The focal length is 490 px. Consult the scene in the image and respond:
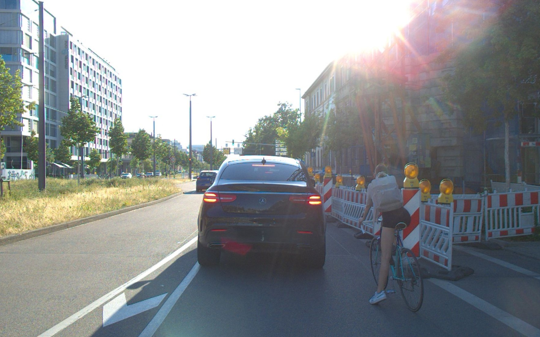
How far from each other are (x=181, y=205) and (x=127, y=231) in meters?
8.61

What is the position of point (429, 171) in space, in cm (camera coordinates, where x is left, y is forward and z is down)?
(-530, 1629, 10)

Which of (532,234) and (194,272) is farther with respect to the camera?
(532,234)

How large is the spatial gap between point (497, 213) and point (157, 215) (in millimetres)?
10044

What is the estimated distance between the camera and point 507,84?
1226 cm

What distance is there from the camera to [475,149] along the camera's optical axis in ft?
58.9

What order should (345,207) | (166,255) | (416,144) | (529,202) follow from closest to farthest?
(166,255)
(529,202)
(345,207)
(416,144)

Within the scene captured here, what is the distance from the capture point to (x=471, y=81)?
11.8m

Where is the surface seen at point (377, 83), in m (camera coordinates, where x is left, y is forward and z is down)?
(-3.31, 15.04, -2.48)

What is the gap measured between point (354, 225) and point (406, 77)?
542cm

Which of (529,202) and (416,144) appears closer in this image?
(529,202)

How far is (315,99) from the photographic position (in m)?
65.4

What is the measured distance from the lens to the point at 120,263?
7.92m

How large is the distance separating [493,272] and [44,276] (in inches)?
265

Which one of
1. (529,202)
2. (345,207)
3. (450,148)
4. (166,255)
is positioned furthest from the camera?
(450,148)

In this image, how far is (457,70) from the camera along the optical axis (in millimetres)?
13036

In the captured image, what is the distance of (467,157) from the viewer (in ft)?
61.0

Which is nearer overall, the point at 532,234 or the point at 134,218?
the point at 532,234

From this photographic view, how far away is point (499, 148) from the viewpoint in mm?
19453

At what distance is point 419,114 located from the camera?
17.1 metres

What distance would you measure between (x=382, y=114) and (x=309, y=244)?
31.3 feet

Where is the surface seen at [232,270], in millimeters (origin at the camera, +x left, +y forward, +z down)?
(542, 7077, 1404)

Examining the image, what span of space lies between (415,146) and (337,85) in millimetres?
36657
